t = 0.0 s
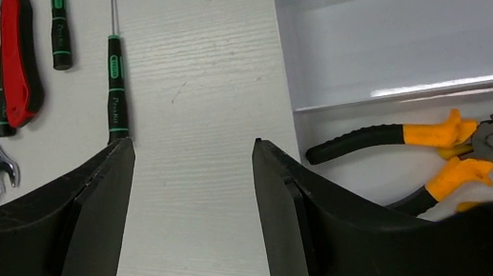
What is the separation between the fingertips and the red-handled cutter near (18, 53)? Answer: The separation between the fingertips and the red-handled cutter near (18, 53) measures 27.8 cm.
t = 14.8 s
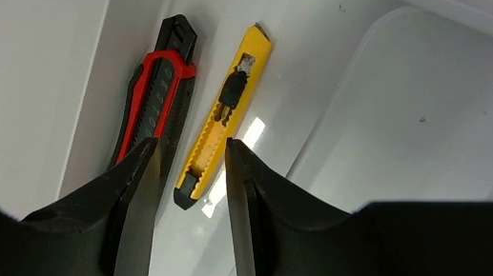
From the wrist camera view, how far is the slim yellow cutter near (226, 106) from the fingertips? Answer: Distance from the fingertips to the slim yellow cutter near (226, 106): 3.7 cm.
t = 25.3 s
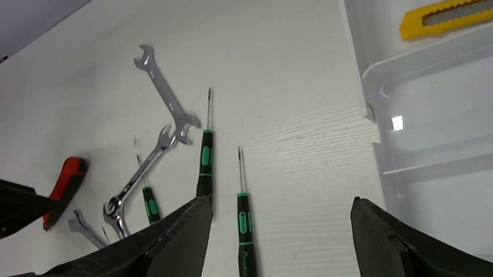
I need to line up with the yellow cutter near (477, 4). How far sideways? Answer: The lateral offset of the yellow cutter near (477, 4) from the gripper fingertips is 14.5 cm to the right.
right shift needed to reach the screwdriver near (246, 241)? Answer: no
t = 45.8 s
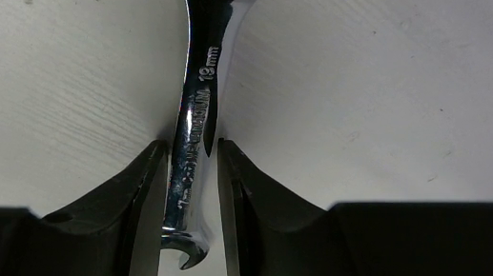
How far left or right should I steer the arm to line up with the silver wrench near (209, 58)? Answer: The left/right displacement of the silver wrench near (209, 58) relative to the tool tip is 0.6 cm to the right.
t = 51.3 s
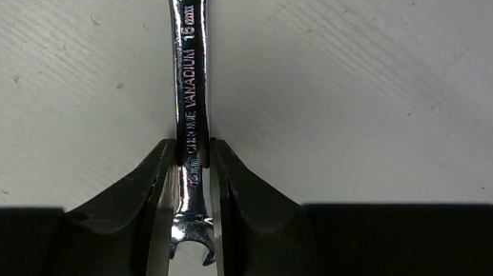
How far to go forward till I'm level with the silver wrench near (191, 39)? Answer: The along-axis distance from the fingertips to the silver wrench near (191, 39) works out to 1.8 cm.
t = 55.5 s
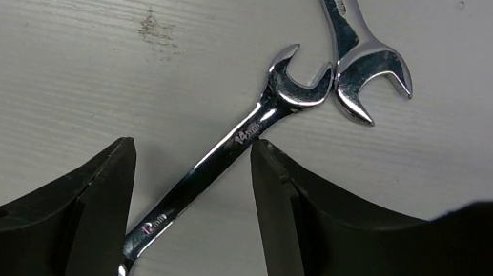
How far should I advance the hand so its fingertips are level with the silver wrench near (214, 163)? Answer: Ignoring sideways offset, the silver wrench near (214, 163) is ahead of the fingertips along the approach axis by 0.5 cm.
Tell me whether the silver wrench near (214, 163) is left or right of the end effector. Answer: With the gripper as reference, the silver wrench near (214, 163) sits to the right.
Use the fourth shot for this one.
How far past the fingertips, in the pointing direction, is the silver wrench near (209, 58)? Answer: The remaining forward travel before the fingers are even with the silver wrench near (209, 58) is 0.7 cm.
